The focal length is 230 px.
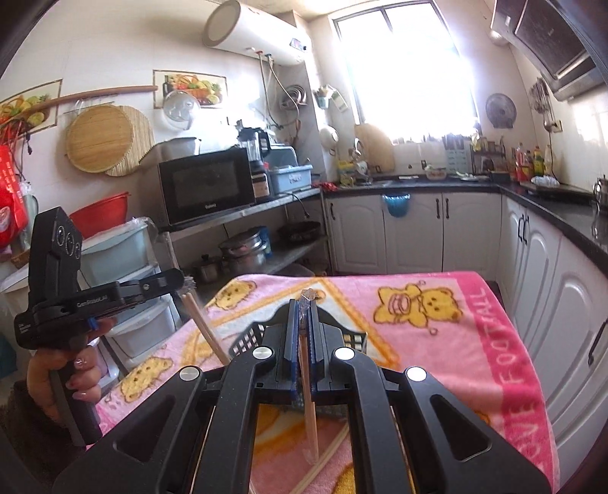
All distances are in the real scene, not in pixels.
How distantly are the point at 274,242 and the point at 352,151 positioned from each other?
92.9cm

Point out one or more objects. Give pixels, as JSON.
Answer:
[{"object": "chopsticks", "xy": [207, 331]}]

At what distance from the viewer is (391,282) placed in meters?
0.611

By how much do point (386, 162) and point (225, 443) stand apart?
2089 mm

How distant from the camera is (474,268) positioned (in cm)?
122.4

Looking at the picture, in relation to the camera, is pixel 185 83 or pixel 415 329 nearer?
pixel 415 329

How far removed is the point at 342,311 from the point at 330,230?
126.1 cm

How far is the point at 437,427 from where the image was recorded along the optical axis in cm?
4.1

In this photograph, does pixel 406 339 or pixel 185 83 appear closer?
pixel 406 339

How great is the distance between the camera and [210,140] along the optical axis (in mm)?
1286

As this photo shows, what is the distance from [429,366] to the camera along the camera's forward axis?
310 millimetres

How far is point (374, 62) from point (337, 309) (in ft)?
7.517

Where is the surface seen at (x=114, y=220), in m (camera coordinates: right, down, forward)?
(-0.690, -0.108, 0.648)

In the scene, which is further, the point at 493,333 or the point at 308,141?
the point at 308,141

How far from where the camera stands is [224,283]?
1.138 meters

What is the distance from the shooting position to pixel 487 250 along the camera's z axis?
44.74 inches

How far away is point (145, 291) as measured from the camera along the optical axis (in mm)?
164

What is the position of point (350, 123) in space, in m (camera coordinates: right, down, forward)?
(0.447, -1.153, 1.879)
